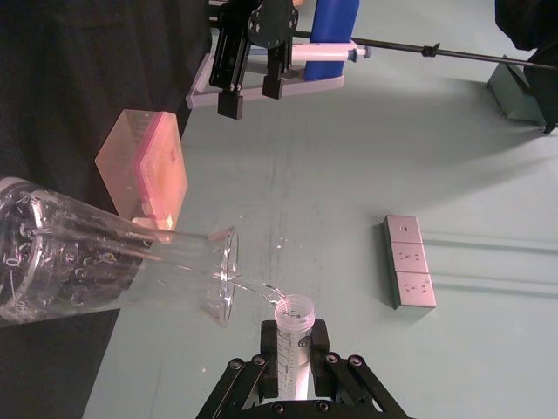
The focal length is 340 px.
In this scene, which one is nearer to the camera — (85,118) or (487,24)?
(85,118)

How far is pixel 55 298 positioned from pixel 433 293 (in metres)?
0.879

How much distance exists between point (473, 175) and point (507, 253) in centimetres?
29.4

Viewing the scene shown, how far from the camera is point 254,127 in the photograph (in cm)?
115.2

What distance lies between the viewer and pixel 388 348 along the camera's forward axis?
2.496 feet

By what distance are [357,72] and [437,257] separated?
0.861 meters

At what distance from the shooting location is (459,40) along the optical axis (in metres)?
1.681

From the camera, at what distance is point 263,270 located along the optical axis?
849 mm

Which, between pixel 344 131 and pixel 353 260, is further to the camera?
pixel 344 131

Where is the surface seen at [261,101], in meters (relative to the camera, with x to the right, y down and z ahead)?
(-0.060, -0.390, 1.233)

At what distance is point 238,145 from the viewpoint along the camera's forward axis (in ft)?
3.594

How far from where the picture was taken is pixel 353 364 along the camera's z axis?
13.1cm

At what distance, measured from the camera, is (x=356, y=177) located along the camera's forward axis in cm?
106.2

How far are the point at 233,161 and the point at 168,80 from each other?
56.2cm

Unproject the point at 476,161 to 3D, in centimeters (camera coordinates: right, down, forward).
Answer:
(67.7, -16.8, 116.2)

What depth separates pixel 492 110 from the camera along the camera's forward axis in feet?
4.399

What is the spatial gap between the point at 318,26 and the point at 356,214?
0.555 m

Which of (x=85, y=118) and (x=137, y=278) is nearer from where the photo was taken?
(x=137, y=278)

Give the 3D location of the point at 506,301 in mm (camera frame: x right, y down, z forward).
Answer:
(576, 230, 858)

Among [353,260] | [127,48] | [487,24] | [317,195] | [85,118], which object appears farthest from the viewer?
[487,24]

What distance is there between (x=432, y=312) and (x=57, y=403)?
0.775 meters

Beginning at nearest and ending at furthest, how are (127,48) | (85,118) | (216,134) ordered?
(85,118) < (127,48) < (216,134)

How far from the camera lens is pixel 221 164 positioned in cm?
104.1
